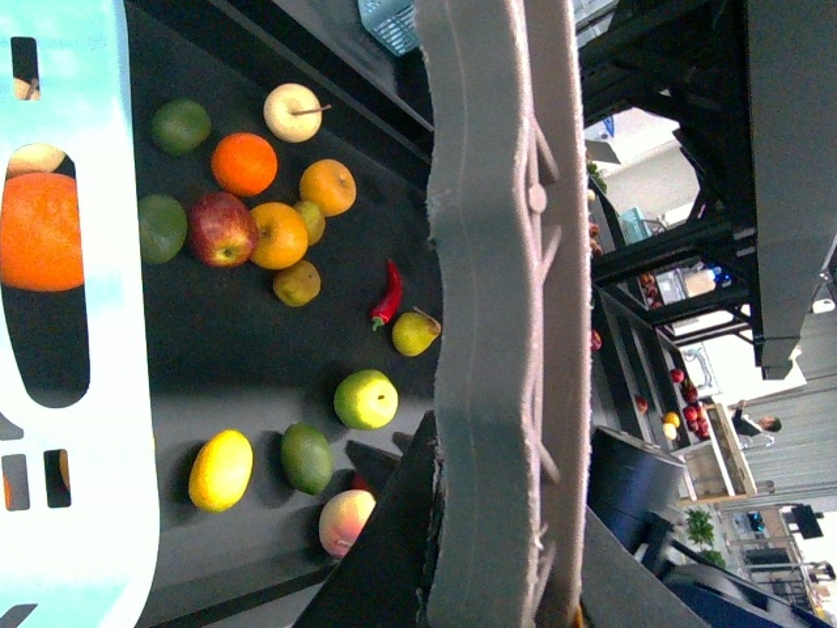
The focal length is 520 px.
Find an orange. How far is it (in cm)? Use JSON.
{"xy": [245, 162], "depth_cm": 62.1}
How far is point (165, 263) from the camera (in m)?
0.546
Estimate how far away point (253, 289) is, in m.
0.639
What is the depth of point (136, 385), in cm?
20.6
